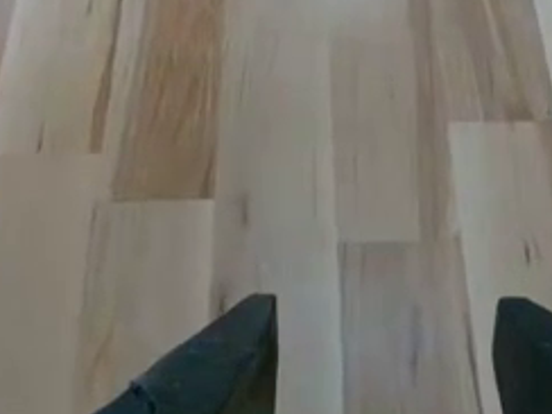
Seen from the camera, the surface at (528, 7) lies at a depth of 301 millimeters.
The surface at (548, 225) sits 254 millimeters from the camera.
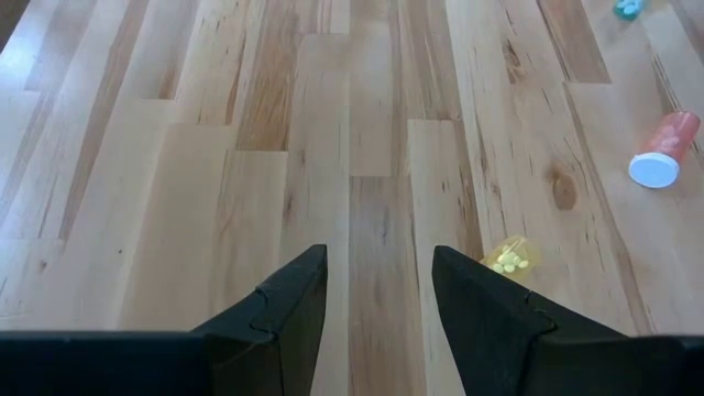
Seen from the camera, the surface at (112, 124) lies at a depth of 258 millimeters.
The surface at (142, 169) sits 244 millimeters from the camera.
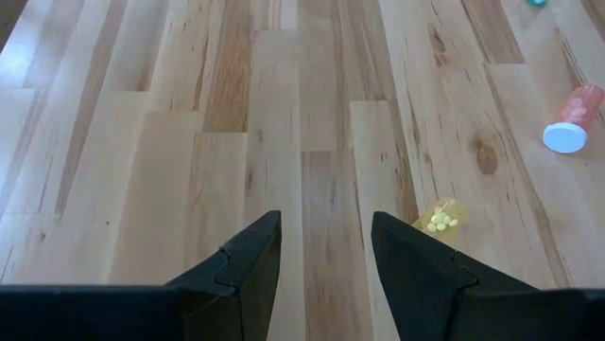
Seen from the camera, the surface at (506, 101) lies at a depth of 273 millimeters.
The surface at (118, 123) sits 256 millimeters from the camera.
